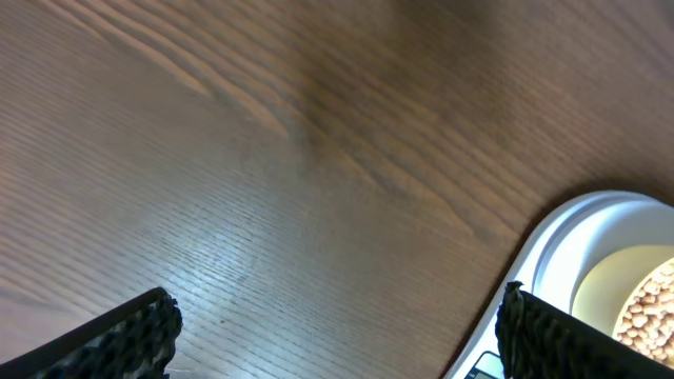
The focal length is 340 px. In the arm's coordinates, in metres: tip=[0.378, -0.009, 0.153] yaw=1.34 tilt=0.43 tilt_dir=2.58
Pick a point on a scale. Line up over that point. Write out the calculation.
Scale: at (607, 221)
Where the gripper would land: (306, 224)
Offset right in the image ≈ 0.210 m
Offset up in the image ≈ 0.005 m
Image right, in the arm's axes = (cos(yaw), sin(yaw)) = (cos(1.34), sin(1.34)) = (0.229, 0.973)
Image up, in the arm's axes = (-sin(yaw), cos(yaw)) = (-0.973, 0.229)
Move = offset right · image right + offset up · image up = 0.210 · (0.229, 0.973) + 0.005 · (-0.973, 0.229) = (0.043, 0.205) m
New position = tip + move = (0.378, -0.009) + (0.043, 0.205) = (0.421, 0.196) m
Distance to move = √(0.043² + 0.205²) = 0.209 m
Lined up to begin with (within 0.02 m)? 0.209 ≥ 0.02, so no
